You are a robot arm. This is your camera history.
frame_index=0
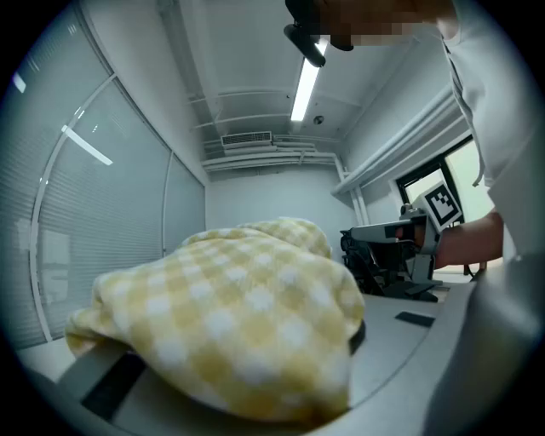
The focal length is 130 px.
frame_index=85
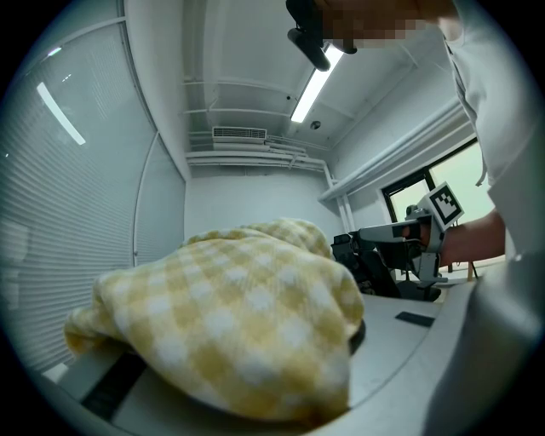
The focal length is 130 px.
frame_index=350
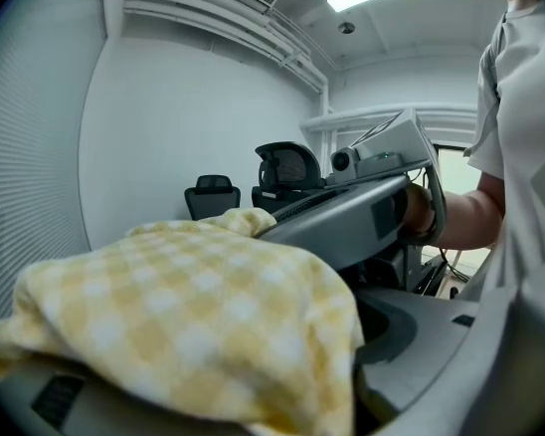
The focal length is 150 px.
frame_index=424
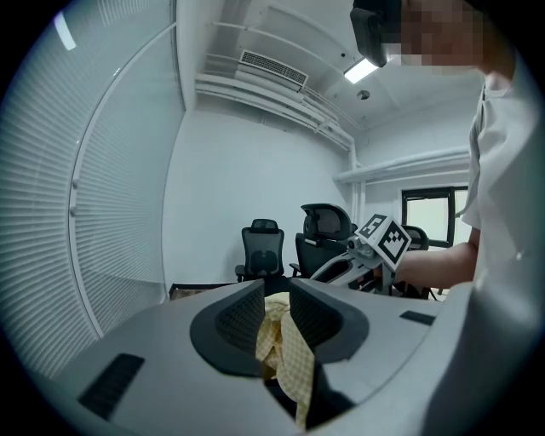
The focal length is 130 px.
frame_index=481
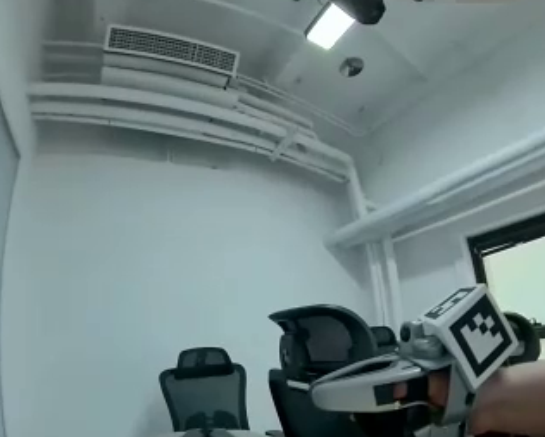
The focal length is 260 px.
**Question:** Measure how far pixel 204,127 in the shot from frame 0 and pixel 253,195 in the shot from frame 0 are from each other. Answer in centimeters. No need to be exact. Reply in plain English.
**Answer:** Straight-line distance, pixel 204,127 in the shot from frame 0 to pixel 253,195 in the shot from frame 0: 167 centimetres.

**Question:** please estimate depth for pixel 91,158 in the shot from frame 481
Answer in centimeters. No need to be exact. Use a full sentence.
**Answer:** Measured from the camera, pixel 91,158 in the shot from frame 481 is 171 centimetres away.

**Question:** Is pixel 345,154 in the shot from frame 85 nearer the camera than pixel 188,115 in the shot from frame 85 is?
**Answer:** Nope.

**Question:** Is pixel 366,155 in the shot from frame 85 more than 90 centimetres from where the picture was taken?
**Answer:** Yep.

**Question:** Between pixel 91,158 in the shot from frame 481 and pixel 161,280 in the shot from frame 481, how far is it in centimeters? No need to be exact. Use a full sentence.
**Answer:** Between pixel 161,280 in the shot from frame 481 and pixel 91,158 in the shot from frame 481, the distance is 109 centimetres.

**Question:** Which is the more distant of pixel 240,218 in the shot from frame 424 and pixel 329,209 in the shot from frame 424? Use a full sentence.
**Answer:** Of pixel 240,218 in the shot from frame 424 and pixel 329,209 in the shot from frame 424, the one sitting further away is pixel 240,218 in the shot from frame 424.

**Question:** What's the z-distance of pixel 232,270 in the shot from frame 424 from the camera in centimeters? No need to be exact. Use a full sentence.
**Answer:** The camera's distance to pixel 232,270 in the shot from frame 424 comes out to 164 centimetres.

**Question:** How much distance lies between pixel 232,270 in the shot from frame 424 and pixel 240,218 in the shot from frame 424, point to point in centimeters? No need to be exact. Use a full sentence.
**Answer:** The segment joining pixel 232,270 in the shot from frame 424 and pixel 240,218 in the shot from frame 424 has a length of 74 centimetres.

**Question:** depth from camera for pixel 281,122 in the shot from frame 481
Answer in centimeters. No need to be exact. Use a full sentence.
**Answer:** Pixel 281,122 in the shot from frame 481 sits 227 centimetres from the camera.

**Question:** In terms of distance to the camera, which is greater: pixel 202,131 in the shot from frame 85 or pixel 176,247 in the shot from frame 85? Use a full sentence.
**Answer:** Of pixel 202,131 in the shot from frame 85 and pixel 176,247 in the shot from frame 85, the one with the larger depth is pixel 202,131 in the shot from frame 85.

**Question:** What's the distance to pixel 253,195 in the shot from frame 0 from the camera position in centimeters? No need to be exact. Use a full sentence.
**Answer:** Pixel 253,195 in the shot from frame 0 appears at a camera distance of 252 centimetres.

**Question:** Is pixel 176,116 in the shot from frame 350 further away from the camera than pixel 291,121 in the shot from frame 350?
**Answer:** Nope.

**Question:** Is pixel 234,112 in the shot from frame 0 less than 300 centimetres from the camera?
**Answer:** Yep.

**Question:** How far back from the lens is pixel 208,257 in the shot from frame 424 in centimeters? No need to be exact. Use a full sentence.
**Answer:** Pixel 208,257 in the shot from frame 424 has a depth from the camera of 149 centimetres.

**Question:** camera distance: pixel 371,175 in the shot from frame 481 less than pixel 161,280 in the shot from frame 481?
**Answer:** Nope.

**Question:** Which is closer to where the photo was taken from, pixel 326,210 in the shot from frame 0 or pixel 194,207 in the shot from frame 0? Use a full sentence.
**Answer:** Looking at pixel 326,210 in the shot from frame 0 and pixel 194,207 in the shot from frame 0, the camera sits closer to pixel 194,207 in the shot from frame 0.

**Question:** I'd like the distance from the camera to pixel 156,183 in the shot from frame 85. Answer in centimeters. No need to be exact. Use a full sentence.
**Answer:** Pixel 156,183 in the shot from frame 85 sits 98 centimetres from the camera.

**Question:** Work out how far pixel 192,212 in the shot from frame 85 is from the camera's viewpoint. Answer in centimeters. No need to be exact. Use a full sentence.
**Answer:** Seen from the camera, pixel 192,212 in the shot from frame 85 lies at a depth of 192 centimetres.

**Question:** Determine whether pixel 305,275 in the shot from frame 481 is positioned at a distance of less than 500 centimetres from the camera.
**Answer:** Yep.

